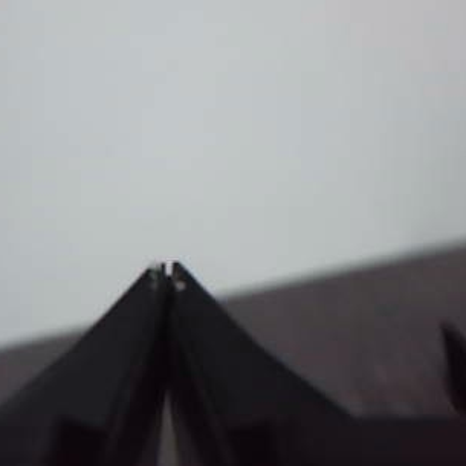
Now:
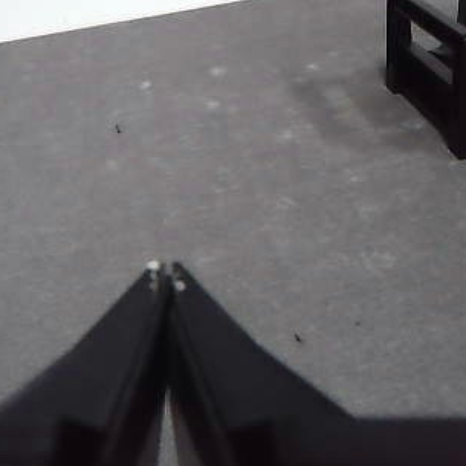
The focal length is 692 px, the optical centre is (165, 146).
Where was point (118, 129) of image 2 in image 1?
hidden
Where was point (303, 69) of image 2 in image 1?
[371, 377]
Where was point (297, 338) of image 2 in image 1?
out of view
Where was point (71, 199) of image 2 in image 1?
out of view
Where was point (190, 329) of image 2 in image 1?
on the gripper
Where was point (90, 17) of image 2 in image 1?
hidden
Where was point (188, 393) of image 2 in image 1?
on the gripper
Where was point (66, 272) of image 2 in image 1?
out of view
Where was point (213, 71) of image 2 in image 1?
hidden
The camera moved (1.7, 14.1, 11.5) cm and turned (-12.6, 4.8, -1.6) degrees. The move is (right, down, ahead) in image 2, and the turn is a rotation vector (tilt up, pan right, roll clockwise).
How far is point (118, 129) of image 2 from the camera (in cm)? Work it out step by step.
In image 1: hidden, so can't triangulate
Depth by eye ≈ 54.1 cm
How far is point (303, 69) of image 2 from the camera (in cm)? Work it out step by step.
In image 1: (371, 377)
Lens distortion: small
With the camera's turn undone = (371, 377) rotated by (12.6, -4.8, 1.6) degrees = (297, 218)
Disparity in y = 218 − 69 = 149 px
Pixels from centre = 218 − 146 = 72 px
Depth = (focal length × move down − pixels from centre × move ahead) ÷ disparity = (692 × 14.1 − 72 × 11.5) ÷ 149 = (9757.2 − 828) ÷ 149 = 8929.2 ÷ 149 = 59.9 cm
